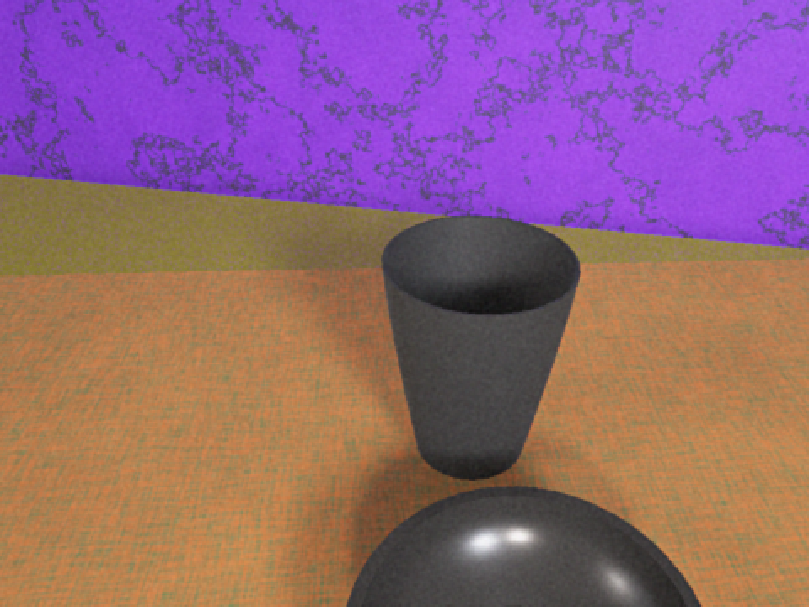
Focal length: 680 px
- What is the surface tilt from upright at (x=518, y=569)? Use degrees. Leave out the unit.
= 54
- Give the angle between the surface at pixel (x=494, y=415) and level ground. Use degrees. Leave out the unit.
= 81
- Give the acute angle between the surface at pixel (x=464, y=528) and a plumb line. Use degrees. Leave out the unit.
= 28
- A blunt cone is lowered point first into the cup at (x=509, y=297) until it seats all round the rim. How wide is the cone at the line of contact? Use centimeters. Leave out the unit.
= 7.7
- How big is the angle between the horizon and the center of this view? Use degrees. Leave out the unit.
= 34
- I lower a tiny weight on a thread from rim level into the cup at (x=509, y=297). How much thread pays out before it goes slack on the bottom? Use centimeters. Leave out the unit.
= 9.7
